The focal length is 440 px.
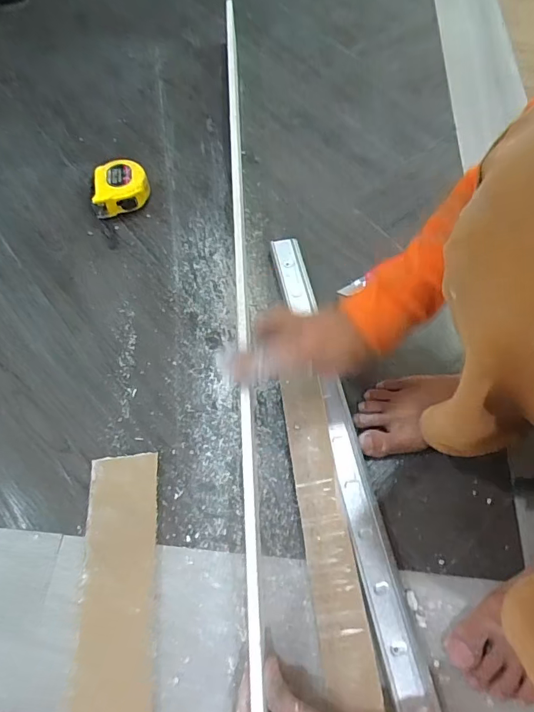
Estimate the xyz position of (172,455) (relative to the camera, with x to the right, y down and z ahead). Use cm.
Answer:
(-10.9, 11.5, 50.9)

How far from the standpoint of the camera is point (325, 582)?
1.443 ft

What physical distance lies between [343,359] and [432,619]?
27.8cm

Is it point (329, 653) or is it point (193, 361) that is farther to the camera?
point (193, 361)

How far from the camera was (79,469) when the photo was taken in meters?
0.50

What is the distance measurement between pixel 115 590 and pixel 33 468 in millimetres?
165

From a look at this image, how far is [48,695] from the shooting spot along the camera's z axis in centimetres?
39.9

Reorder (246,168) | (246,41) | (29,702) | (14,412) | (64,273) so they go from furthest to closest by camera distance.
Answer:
1. (246,41)
2. (246,168)
3. (64,273)
4. (14,412)
5. (29,702)

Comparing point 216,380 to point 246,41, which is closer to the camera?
point 216,380

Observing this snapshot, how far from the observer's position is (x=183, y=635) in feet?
1.41

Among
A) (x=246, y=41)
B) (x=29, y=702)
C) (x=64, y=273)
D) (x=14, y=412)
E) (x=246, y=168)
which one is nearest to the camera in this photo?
(x=29, y=702)

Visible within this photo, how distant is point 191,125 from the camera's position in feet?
2.55

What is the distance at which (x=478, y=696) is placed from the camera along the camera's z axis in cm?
41.7

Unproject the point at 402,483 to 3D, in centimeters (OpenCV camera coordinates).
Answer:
(15.7, 14.7, 51.0)

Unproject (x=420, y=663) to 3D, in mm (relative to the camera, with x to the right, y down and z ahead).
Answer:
(144, 289, 415)

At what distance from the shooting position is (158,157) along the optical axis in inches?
28.94

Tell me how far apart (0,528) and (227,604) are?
0.827 ft

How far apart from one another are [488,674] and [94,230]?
717 mm

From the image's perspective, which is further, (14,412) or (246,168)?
(246,168)

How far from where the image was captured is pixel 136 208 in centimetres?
67.3

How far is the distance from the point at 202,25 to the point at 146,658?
1.16m

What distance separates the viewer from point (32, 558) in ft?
1.49

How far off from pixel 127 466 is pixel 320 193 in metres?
0.51
